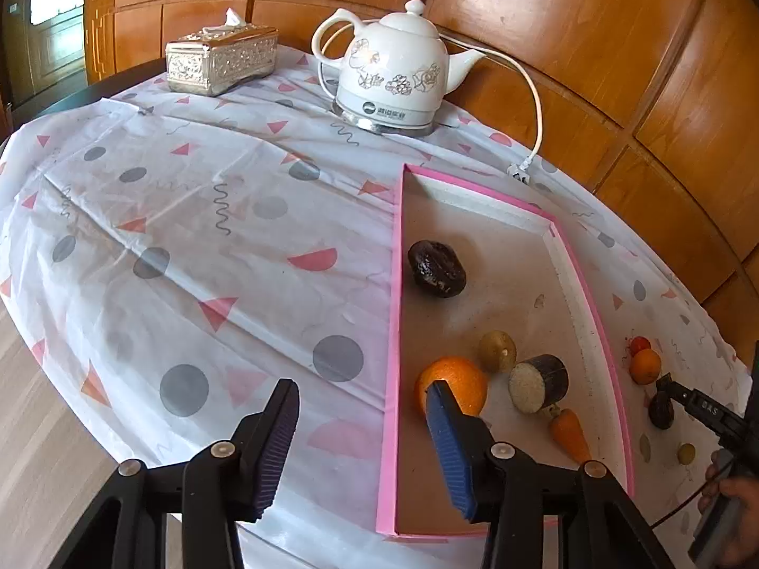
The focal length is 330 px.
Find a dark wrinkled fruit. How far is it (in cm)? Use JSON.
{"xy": [437, 268], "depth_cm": 21.0}
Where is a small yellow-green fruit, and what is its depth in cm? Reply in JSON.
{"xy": [497, 350], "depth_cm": 19.4}
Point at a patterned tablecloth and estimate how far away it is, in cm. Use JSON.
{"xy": [194, 260], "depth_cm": 21.0}
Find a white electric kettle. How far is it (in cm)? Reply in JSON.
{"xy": [396, 72], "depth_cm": 32.4}
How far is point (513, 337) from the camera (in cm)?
23.1
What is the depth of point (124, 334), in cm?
16.6
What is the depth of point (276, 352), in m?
0.18
